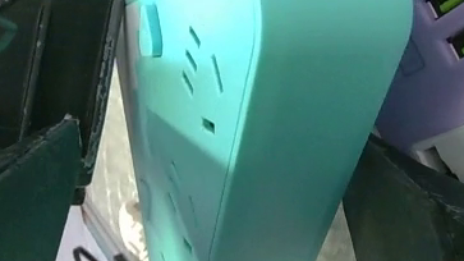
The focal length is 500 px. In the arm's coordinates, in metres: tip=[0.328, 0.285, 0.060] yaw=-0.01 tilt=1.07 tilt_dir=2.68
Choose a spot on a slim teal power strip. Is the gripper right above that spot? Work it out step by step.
Slim teal power strip: pixel (258, 58)
Going straight down, the gripper lands at: (206, 133)
Gap right in the picture ≈ 0.049 m
Gap up in the picture ≈ 0.050 m
Picture right, in the arm's axes = (cos(yaw), sin(yaw)) = (cos(-0.01), sin(-0.01)) = (1.000, -0.010)
Picture up, in the arm's axes = (-sin(yaw), cos(yaw)) = (0.010, 1.000)
Move = gap right × picture right + gap up × picture up = 0.049 × (1.000, -0.010) + 0.050 × (0.010, 1.000) = (0.050, 0.050) m
New position = tip + move = (0.328, 0.285) + (0.050, 0.050) = (0.378, 0.335) m
Distance to move = √(0.050² + 0.050²) = 0.071 m
Lined up (within 0.02 m)? 0.071 ≥ 0.02, so no
